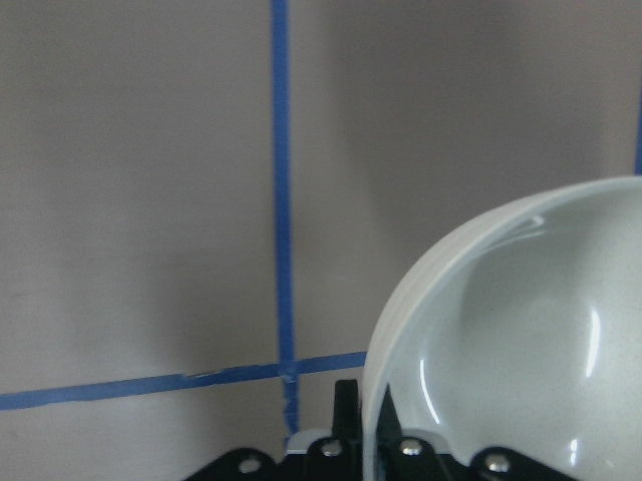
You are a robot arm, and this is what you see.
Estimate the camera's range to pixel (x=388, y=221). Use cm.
30.1 cm
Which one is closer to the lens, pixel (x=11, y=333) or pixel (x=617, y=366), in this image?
pixel (x=617, y=366)
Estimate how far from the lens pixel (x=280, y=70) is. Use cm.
27.2 cm
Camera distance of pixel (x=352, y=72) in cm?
27.9 cm
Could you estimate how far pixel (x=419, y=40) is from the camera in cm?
28.2 cm
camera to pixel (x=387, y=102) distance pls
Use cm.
28.6 cm
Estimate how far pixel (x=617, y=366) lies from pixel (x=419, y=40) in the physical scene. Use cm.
20.4 cm
